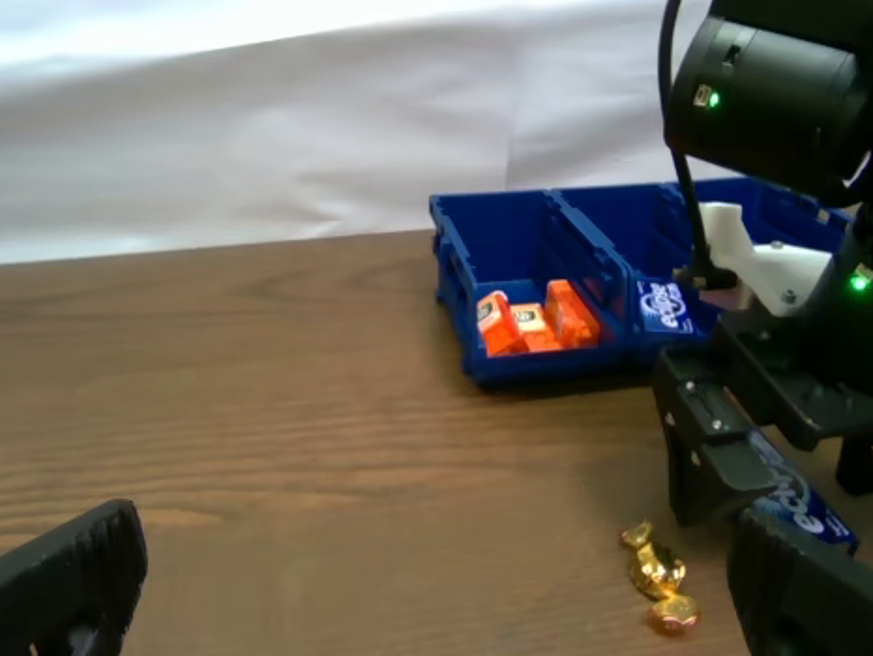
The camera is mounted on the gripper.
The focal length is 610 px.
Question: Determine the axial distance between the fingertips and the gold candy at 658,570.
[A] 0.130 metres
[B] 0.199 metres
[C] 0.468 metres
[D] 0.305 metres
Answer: [A] 0.130 metres

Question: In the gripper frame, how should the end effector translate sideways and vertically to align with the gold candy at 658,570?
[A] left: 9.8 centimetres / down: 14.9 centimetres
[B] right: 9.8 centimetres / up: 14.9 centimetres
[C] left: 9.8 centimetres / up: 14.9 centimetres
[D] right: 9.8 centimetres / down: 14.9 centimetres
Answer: [D] right: 9.8 centimetres / down: 14.9 centimetres

